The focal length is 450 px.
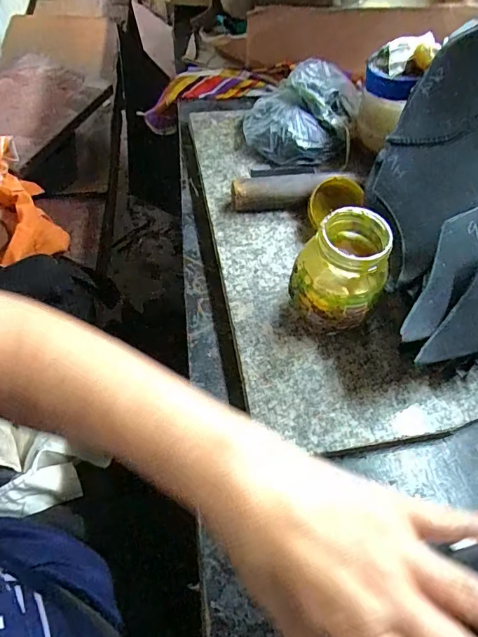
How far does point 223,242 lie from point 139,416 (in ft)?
0.71

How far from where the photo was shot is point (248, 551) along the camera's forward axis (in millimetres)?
215

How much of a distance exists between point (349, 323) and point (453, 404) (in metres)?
0.10

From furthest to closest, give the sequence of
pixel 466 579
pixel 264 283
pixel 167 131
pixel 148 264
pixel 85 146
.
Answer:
pixel 148 264, pixel 85 146, pixel 167 131, pixel 264 283, pixel 466 579

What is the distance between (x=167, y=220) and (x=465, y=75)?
3.738 ft

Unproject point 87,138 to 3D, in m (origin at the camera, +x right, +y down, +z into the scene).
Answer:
(-0.288, -0.344, 0.850)

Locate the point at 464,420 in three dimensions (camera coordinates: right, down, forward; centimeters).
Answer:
(17.2, 7.8, 34.0)

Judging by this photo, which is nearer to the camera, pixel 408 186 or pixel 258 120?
pixel 408 186

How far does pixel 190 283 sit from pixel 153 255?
0.96 m

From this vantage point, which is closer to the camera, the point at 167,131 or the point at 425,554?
the point at 425,554

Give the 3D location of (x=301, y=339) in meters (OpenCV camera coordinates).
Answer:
(0.052, 0.018, 0.367)

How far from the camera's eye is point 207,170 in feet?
1.52

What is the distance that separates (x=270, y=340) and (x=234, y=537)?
17.4cm

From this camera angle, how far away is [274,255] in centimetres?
41.2

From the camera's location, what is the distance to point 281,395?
34.0 centimetres

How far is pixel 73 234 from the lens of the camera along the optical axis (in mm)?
743

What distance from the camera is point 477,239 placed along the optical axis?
0.986 feet

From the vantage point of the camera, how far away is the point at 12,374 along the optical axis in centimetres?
26.9

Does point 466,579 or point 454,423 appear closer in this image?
point 466,579

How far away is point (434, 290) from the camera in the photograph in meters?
0.29

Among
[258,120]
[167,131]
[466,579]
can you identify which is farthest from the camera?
[167,131]

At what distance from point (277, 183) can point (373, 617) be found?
0.35m

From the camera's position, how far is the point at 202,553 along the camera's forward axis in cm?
29.6
